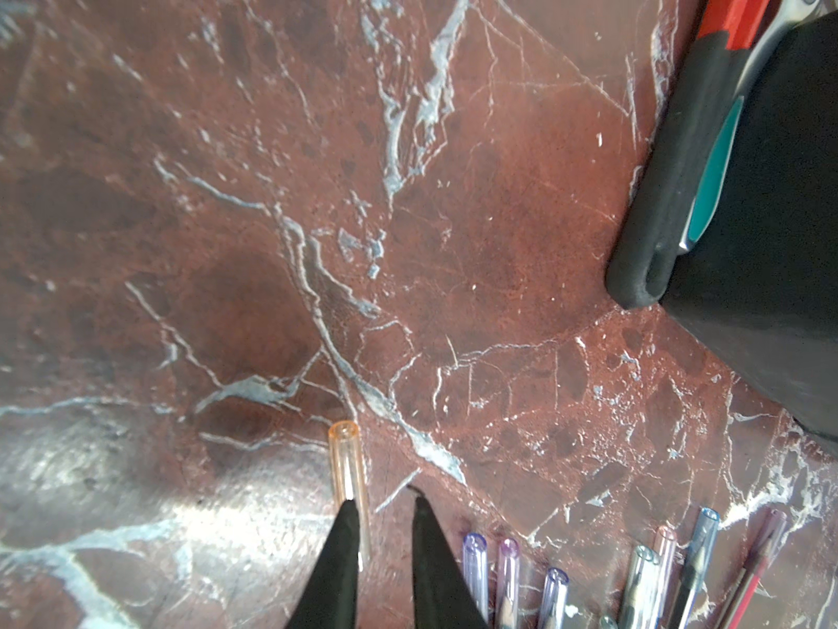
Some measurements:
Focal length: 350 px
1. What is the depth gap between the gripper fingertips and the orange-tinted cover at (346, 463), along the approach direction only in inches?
0.8 inches or so.
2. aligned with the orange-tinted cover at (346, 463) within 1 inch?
Yes
